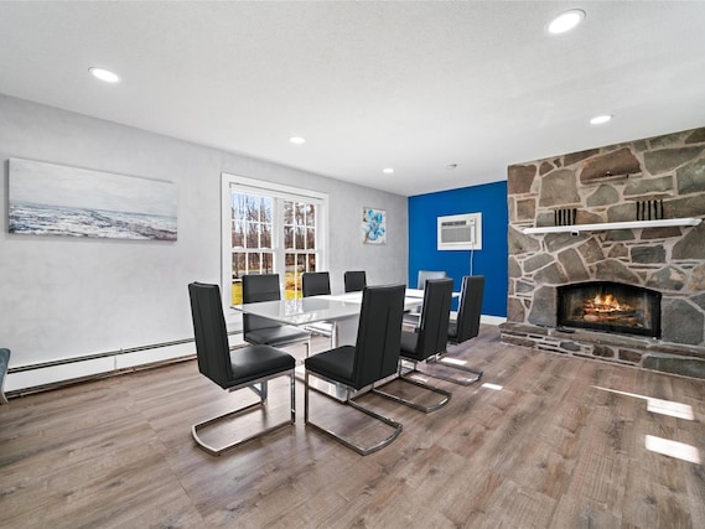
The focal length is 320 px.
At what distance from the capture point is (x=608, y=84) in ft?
7.85

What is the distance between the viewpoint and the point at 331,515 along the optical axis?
1467 mm

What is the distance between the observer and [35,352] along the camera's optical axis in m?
2.80

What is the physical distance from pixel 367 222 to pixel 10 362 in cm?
475

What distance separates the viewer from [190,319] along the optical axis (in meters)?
3.68

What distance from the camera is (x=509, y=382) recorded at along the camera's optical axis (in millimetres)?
3023

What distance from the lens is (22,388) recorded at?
2.74m

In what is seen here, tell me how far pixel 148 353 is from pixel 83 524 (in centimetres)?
214

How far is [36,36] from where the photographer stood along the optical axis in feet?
6.35

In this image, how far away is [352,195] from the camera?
18.7 ft

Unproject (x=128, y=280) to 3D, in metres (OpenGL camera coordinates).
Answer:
(-2.26, -0.16, -3.28)

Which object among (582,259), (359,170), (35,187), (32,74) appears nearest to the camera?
(32,74)

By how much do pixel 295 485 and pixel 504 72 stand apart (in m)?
2.88

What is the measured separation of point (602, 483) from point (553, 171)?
12.1 ft

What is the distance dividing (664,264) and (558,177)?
149 centimetres

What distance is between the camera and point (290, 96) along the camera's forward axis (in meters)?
2.59

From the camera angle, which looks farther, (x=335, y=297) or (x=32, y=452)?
(x=335, y=297)

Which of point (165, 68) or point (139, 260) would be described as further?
point (139, 260)

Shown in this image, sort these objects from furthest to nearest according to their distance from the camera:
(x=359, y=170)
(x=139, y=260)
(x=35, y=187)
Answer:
(x=359, y=170) > (x=139, y=260) > (x=35, y=187)

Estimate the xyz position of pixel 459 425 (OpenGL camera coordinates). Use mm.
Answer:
(745, -1124, -2253)

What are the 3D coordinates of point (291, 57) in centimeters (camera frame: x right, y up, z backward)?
(-39, 133, -209)

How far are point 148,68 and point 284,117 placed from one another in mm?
1077

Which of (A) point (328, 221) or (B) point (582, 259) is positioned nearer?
(B) point (582, 259)
